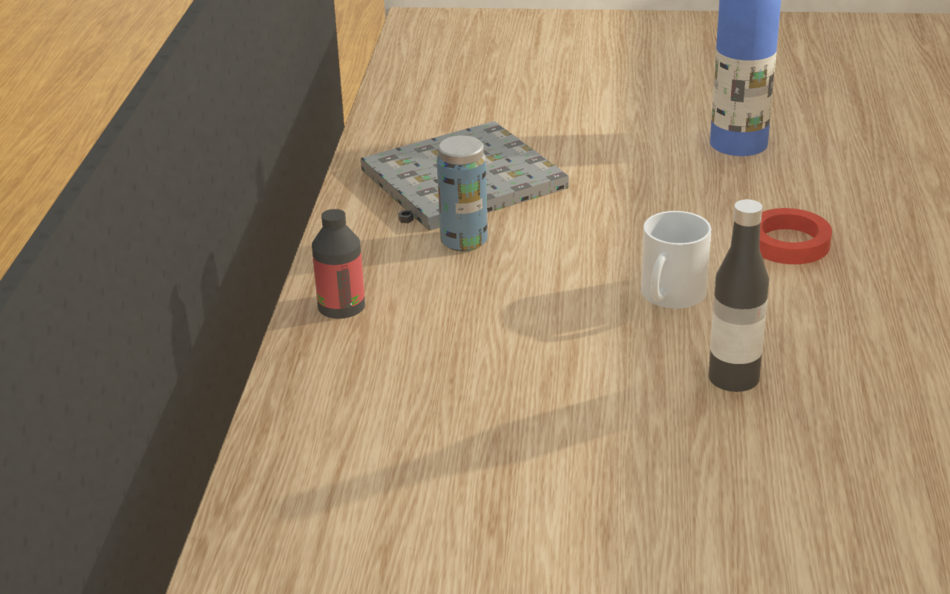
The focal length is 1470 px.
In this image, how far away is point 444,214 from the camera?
6.457ft

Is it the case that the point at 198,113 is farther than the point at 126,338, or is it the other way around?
the point at 198,113

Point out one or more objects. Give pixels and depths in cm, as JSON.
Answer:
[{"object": "box", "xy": [505, 172], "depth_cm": 213.4}]

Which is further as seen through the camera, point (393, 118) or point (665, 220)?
point (393, 118)

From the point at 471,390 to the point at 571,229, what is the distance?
398mm

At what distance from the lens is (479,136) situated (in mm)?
2233

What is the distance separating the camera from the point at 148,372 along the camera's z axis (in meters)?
1.730

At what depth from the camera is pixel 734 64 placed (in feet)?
6.992

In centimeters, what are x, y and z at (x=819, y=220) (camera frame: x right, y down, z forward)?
(46.8, -10.3, 198.9)

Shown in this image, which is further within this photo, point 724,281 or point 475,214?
point 475,214

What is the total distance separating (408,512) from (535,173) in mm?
729

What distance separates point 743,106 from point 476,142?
0.458 m

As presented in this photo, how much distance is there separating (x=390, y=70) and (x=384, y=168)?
1.316 ft

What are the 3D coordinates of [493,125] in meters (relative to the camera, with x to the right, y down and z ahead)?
(0.029, -0.264, 2.264)

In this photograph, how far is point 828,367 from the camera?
1.745 metres

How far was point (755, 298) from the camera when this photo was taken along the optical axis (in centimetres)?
164.1

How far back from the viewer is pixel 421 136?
228.7cm

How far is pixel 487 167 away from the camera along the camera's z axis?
214.9cm
